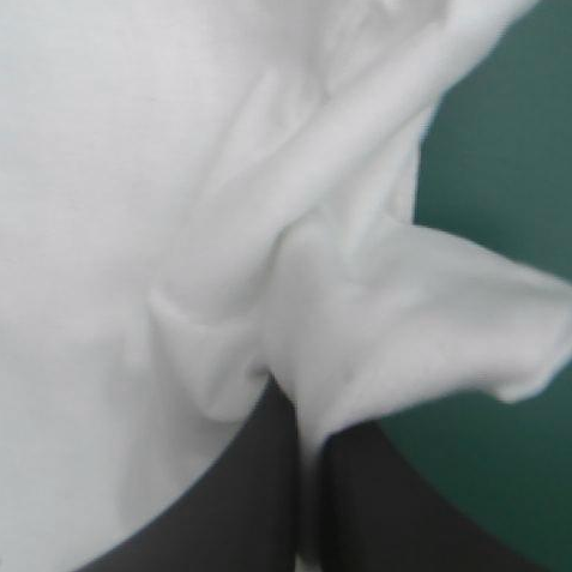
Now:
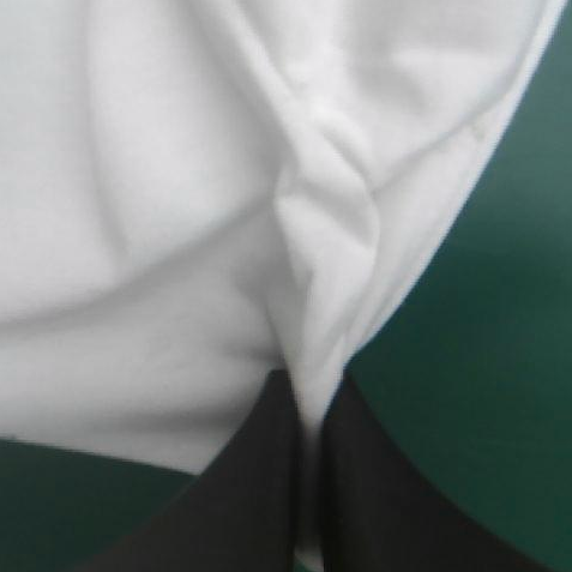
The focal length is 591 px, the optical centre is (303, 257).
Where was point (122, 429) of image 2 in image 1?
out of view
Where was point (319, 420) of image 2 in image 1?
on the gripper
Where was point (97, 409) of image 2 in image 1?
out of view
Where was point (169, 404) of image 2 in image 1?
out of view
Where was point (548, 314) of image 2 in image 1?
out of view
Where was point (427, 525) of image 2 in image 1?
on the gripper
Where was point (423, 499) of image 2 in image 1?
on the gripper
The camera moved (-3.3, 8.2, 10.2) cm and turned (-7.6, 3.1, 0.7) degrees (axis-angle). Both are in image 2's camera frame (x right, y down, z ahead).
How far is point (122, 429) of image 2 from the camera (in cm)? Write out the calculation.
Same point in image 1: out of view, so can't triangulate
Estimated depth: about 13.1 cm
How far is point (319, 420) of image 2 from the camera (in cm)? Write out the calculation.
Same point in image 1: it moves with the camera, so can't triangulate
Estimated depth: about 10.2 cm
